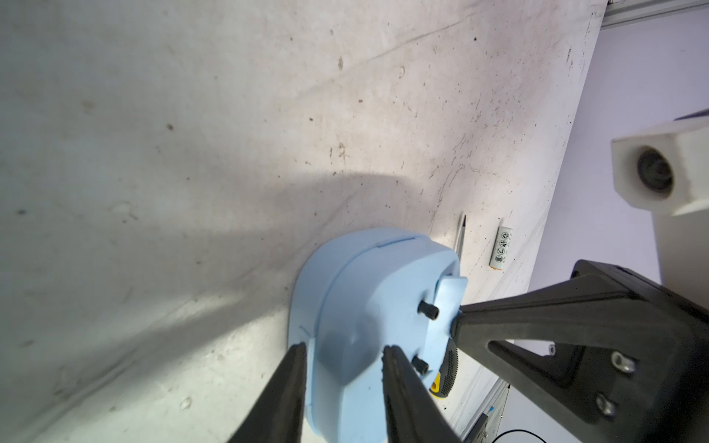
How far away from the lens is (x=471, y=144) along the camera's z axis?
20.0cm

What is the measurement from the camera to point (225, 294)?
0.092 metres

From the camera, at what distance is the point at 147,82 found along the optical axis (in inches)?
2.55

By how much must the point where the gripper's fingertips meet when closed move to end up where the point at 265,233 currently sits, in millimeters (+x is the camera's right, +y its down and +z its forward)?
(-32, -45, 2)

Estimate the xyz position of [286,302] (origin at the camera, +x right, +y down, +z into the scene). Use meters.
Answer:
(-0.028, 0.035, 0.112)

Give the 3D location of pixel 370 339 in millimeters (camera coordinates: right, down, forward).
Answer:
(8, 42, 93)

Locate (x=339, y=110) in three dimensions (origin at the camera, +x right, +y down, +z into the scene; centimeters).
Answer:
(-0.4, -4.3, 10.6)

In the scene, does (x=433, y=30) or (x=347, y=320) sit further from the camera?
(x=433, y=30)

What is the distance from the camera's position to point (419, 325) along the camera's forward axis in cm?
11.8

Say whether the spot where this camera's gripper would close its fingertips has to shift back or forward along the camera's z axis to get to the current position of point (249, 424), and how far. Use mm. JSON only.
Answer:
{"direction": "back", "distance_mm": 35}

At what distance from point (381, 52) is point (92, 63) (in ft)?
0.333

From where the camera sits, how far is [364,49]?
0.108 m

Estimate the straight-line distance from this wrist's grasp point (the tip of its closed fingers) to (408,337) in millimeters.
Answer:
33

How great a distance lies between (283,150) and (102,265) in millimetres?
61

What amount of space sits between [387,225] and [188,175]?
0.103m

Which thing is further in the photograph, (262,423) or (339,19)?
(339,19)

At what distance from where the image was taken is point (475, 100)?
0.189m

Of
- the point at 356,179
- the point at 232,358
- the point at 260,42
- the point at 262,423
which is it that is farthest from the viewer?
the point at 356,179

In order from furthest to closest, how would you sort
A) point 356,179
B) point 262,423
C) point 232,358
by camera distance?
point 356,179 > point 232,358 > point 262,423

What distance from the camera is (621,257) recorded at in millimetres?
473

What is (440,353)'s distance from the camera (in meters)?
0.139

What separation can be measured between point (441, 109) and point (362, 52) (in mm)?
74

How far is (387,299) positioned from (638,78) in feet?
2.257

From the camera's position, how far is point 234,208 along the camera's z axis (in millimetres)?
87

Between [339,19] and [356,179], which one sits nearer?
[339,19]

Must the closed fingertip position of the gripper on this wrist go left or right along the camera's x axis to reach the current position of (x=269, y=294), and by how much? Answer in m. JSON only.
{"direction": "left", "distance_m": 0.034}

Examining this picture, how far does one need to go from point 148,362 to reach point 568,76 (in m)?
0.551
